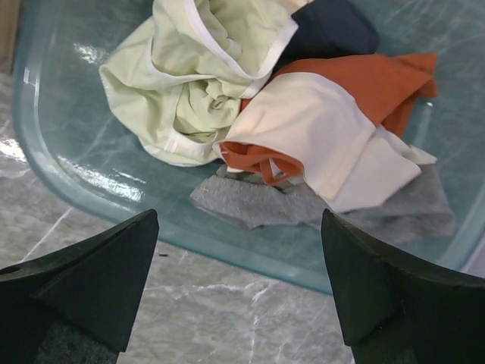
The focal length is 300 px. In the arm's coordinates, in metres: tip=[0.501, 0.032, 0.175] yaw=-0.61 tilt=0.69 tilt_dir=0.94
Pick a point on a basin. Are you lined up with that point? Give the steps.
Basin: at (53, 152)
Where the gripper would land, going straight down: (240, 180)
Error right in the picture ≈ -0.190 m
Error up in the picture ≈ 0.019 m
Picture right, in the arm's axes = (cos(yaw), sin(yaw)) = (cos(-0.61), sin(-0.61)) = (0.820, -0.573)
Picture up, in the arm's axes = (-sin(yaw), cos(yaw)) = (0.573, 0.820)
Move = error right × picture right + error up × picture up = -0.190 × (0.820, -0.573) + 0.019 × (0.573, 0.820) = (-0.145, 0.124) m
Target = tip + move = (0.501, 0.032) + (-0.145, 0.124) = (0.356, 0.156) m
Length of the move = √((-0.145)² + 0.124²) = 0.191 m
Lined up (within 0.02 m)? 0.191 ≥ 0.02, so no
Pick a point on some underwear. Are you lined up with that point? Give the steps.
Underwear: at (341, 98)
Where the gripper would land, going straight down: (240, 180)
Error right in the picture ≈ 0.075 m
Error up in the picture ≈ 0.064 m
Picture right, in the arm's axes = (cos(yaw), sin(yaw)) = (cos(-0.61), sin(-0.61)) = (0.820, -0.573)
Picture up, in the arm's axes = (-sin(yaw), cos(yaw)) = (0.573, 0.820)
Move = error right × picture right + error up × picture up = 0.075 × (0.820, -0.573) + 0.064 × (0.573, 0.820) = (0.098, 0.010) m
Target = tip + move = (0.501, 0.032) + (0.098, 0.010) = (0.599, 0.042) m
Length of the move = √(0.098² + 0.010²) = 0.099 m
Lined up (within 0.02 m)? 0.099 ≥ 0.02, so no
